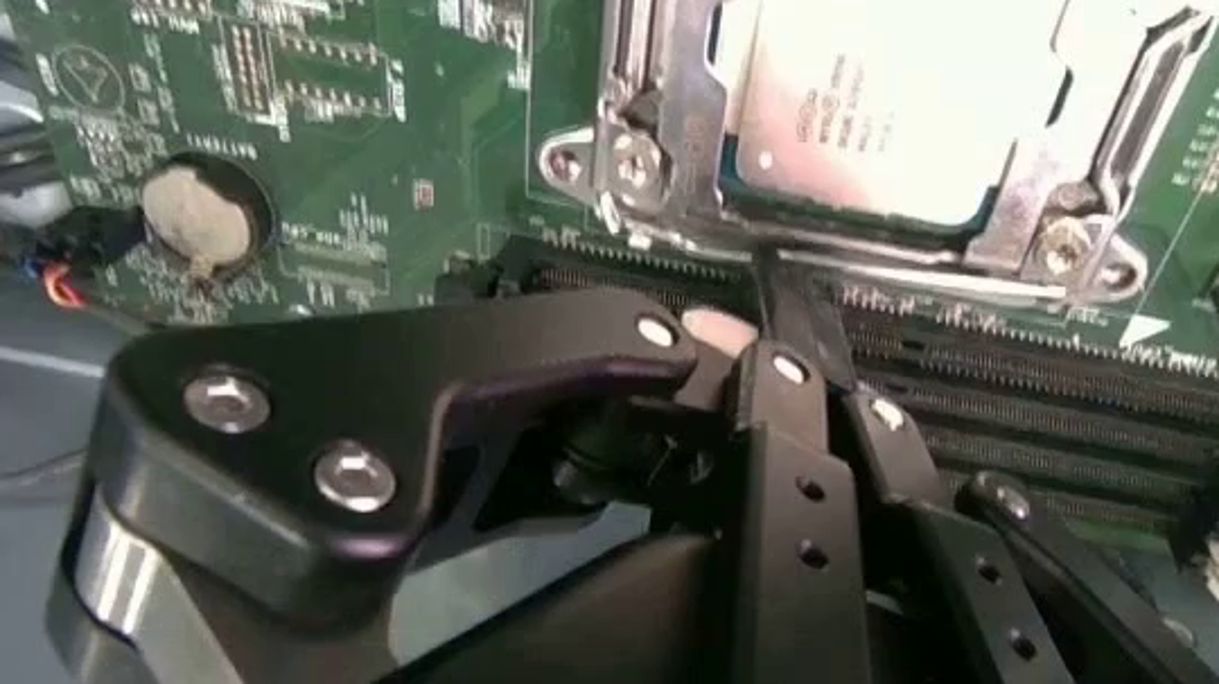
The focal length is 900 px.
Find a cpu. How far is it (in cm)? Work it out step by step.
Position in the image: (892, 68)
Edges: (757, 28), (1052, 96)
Apparent size = √((1052 - 757)² + (96 - 28)²) = 303 px
True size ≈ 4.4 cm
Depth = focal length · true size / apparent size = 900 · 4.4 / 303 = 13.1 cm
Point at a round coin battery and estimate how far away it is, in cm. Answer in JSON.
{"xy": [199, 213], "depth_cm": 16.0}
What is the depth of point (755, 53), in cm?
12.9
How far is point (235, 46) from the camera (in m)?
0.15
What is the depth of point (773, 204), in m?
0.14
